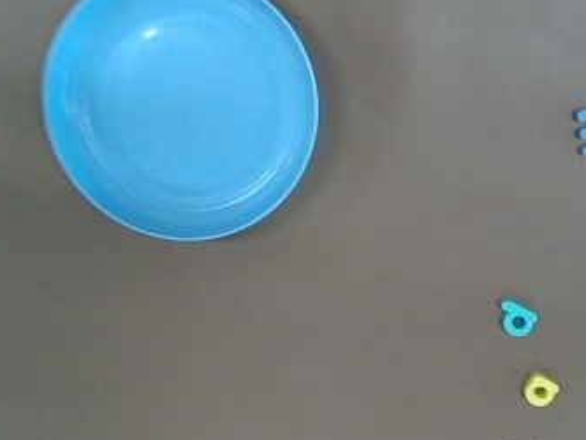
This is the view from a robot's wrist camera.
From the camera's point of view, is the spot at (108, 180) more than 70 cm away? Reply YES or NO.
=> NO
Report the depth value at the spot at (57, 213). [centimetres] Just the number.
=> 55.4
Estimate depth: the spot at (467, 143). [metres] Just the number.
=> 0.509
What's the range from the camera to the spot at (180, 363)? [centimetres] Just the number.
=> 57.9
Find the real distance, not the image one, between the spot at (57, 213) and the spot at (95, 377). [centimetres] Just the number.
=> 14.3
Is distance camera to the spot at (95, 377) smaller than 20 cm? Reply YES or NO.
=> NO
